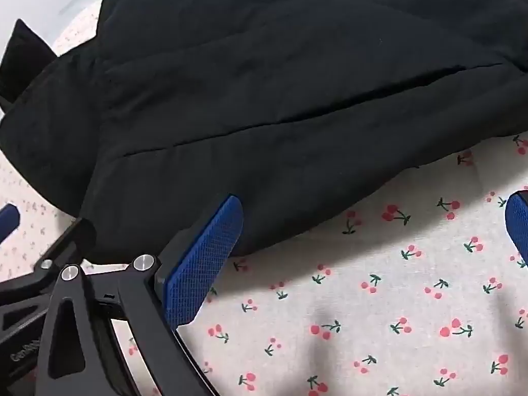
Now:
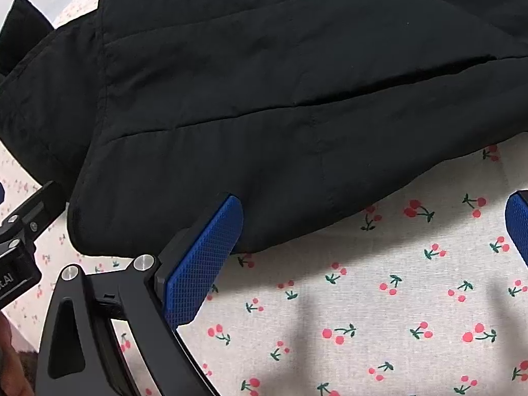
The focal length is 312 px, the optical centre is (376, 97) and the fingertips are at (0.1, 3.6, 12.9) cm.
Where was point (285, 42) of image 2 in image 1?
[270, 63]
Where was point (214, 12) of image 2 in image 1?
[204, 37]
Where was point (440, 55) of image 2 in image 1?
[412, 69]
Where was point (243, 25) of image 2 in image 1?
[231, 48]
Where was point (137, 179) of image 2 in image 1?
[140, 193]
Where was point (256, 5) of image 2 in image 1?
[242, 29]
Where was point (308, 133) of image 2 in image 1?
[291, 146]
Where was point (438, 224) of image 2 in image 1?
[414, 226]
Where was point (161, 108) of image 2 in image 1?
[159, 128]
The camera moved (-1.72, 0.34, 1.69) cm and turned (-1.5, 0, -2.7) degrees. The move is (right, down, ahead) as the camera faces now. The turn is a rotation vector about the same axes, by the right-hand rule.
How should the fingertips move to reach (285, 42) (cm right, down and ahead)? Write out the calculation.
In image 1: (270, 63)
Lens distortion: too large to triangulate
Depth ≈ 22.1 cm
Right of the camera ≈ -6.7 cm
Down from the camera ≈ -4.0 cm
Offset = (right, down, depth) − fingertips = (-6.7, -4.0, 22.1) − (0.1, 3.6, 12.9) = (-6.8, -7.6, 9.2) cm
Between the fingers? no
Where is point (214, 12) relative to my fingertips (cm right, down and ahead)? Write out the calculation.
In image 1: (204, 37)
Lens distortion: too large to triangulate
Depth ≈ 22.2 cm
Right of the camera ≈ -13.2 cm
Down from the camera ≈ -6.9 cm
Offset = (right, down, depth) − fingertips = (-13.2, -6.9, 22.2) − (0.1, 3.6, 12.9) = (-13.3, -10.5, 9.3) cm
Between the fingers? no
